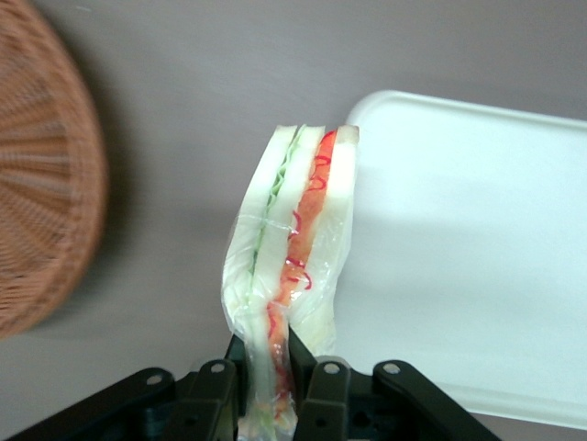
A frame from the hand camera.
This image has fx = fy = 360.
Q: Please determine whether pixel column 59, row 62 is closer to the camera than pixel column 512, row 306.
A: Yes
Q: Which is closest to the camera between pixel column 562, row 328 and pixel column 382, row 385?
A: Pixel column 382, row 385
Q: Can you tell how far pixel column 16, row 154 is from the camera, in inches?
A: 11.4 inches
